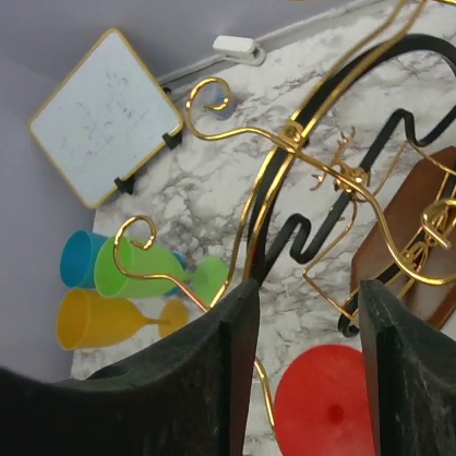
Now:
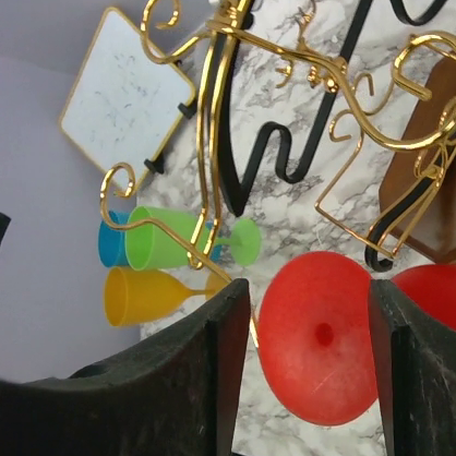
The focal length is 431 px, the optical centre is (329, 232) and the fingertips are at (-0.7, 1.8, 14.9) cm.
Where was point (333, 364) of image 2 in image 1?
[341, 440]
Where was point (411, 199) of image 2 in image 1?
[384, 278]
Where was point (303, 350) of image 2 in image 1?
[316, 424]
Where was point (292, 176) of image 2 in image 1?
[302, 256]
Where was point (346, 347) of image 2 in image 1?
[353, 427]
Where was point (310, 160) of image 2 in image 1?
[319, 247]
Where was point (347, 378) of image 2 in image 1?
[353, 454]
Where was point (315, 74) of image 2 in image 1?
[343, 184]
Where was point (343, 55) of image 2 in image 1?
[362, 166]
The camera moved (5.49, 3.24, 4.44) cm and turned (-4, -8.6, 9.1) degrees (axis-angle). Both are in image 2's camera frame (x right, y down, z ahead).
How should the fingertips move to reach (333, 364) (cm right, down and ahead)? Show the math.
Match in image 1: (341, 440)
Lens distortion: small
Corrected for the turn = (341, 440) rotated by (4, 8.6, -9.1) degrees = (435, 398)
Shift in x = 435 - 333 = 102 px
Pixels from centre = 435 - 329 = 106 px
Depth = (focal length * move right - pixels from centre * move ahead) / shift = (431 * 5.49 - 106 * 4.44) / 102 = (2366.19 - 470.64) / 102 = 1895.55 / 102 = 18.6 cm
Right of the camera = (x - centre x) * depth / focal length = (333 - 329) * 18.6 / 431 = 0.2 cm
Down from the camera = (y - centre y) * depth / focal length = (364 - 232) * 18.6 / 431 = 5.7 cm
From the fingertips = (right, down, depth) - fingertips = (0.2, 5.7, 18.6) - (-0.7, 1.8, 14.9) = (0.9, 3.9, 3.7) cm
Would closing now pinch that exact spot? no
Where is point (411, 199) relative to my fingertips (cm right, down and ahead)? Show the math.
Match in image 1: (384, 278)
Lens distortion: small
Corrected for the turn = (384, 278) rotated by (4, 8.6, -9.1) degrees = (455, 234)
Shift in x = 455 - 411 = 44 px
Pixels from centre = 455 - 329 = 126 px
Depth = (focal length * move right - pixels from centre * move ahead) / shift = (431 * 5.49 - 126 * 4.44) / 44 = (2366.19 - 559.44) / 44 = 1806.75 / 44 = 41.1 cm
Right of the camera = (x - centre x) * depth / focal length = (411 - 329) * 41.1 / 431 = 7.8 cm
Down from the camera = (y - centre y) * depth / focal length = (199 - 232) * 41.1 / 431 = -3.1 cm
From the fingertips = (right, down, depth) - fingertips = (7.8, -3.1, 41.1) - (-0.7, 1.8, 14.9) = (8.5, -4.9, 26.2) cm
Would closing now pinch that exact spot? no
